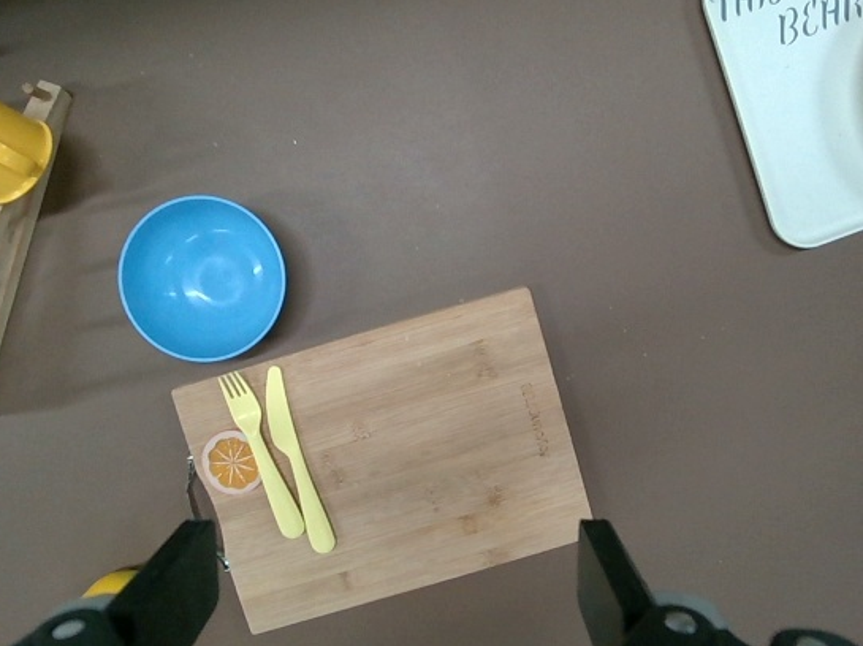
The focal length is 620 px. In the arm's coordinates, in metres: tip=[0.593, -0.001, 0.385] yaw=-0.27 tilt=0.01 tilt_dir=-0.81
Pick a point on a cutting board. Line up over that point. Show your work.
Cutting board: at (429, 420)
Spot straight below the gripper: (421, 331)
Gap right in the picture ≈ 0.005 m
Gap up in the picture ≈ -0.079 m
Picture right, in the arm's axes = (cos(yaw), sin(yaw)) = (cos(-0.27), sin(-0.27)) = (0.964, -0.267)
Picture up, in the arm's axes = (-sin(yaw), cos(yaw)) = (0.267, 0.964)
Move = gap right · picture right + gap up · picture up = 0.005 · (0.964, -0.267) + (-0.079) · (0.267, 0.964) = (-0.016, -0.077) m
Target = tip + move = (0.593, -0.001) + (-0.016, -0.077) = (0.577, -0.078) m
Distance to move = √((-0.016)² + (-0.077)²) = 0.079 m
Lined up already (within 0.02 m)? 0.079 ≥ 0.02, so no
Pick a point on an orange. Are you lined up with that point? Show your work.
Orange: at (230, 464)
Spot straight below the gripper: (421, 331)
Gap right in the picture ≈ -0.173 m
Gap up in the picture ≈ -0.115 m
Picture right, in the arm's axes = (cos(yaw), sin(yaw)) = (cos(-0.27), sin(-0.27)) = (0.964, -0.267)
Picture up, in the arm's axes = (-sin(yaw), cos(yaw)) = (0.267, 0.964)
Move = gap right · picture right + gap up · picture up = -0.173 · (0.964, -0.267) + (-0.115) · (0.267, 0.964) = (-0.197, -0.065) m
Target = tip + move = (0.593, -0.001) + (-0.197, -0.065) = (0.396, -0.066) m
Distance to move = √((-0.197)² + (-0.065)²) = 0.207 m
Lined up (within 0.02 m)? 0.207 ≥ 0.02, so no
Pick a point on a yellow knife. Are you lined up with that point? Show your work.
Yellow knife: at (279, 414)
Spot straight below the gripper: (421, 331)
Gap right in the picture ≈ -0.127 m
Gap up in the picture ≈ -0.070 m
Picture right, in the arm's axes = (cos(yaw), sin(yaw)) = (cos(-0.27), sin(-0.27)) = (0.964, -0.267)
Picture up, in the arm's axes = (-sin(yaw), cos(yaw)) = (0.267, 0.964)
Move = gap right · picture right + gap up · picture up = -0.127 · (0.964, -0.267) + (-0.070) · (0.267, 0.964) = (-0.141, -0.034) m
Target = tip + move = (0.593, -0.001) + (-0.141, -0.034) = (0.452, -0.035) m
Distance to move = √((-0.141)² + (-0.034)²) = 0.145 m
Lined up (within 0.02 m)? 0.145 ≥ 0.02, so no
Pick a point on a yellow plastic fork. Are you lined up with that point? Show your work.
Yellow plastic fork: at (244, 406)
Spot straight below the gripper: (421, 331)
Gap right in the picture ≈ -0.157 m
Gap up in the picture ≈ -0.062 m
Picture right, in the arm's axes = (cos(yaw), sin(yaw)) = (cos(-0.27), sin(-0.27)) = (0.964, -0.267)
Picture up, in the arm's axes = (-sin(yaw), cos(yaw)) = (0.267, 0.964)
Move = gap right · picture right + gap up · picture up = -0.157 · (0.964, -0.267) + (-0.062) · (0.267, 0.964) = (-0.168, -0.018) m
Target = tip + move = (0.593, -0.001) + (-0.168, -0.018) = (0.425, -0.019) m
Distance to move = √((-0.168)² + (-0.018)²) = 0.169 m
Lined up (within 0.02 m)? 0.169 ≥ 0.02, so no
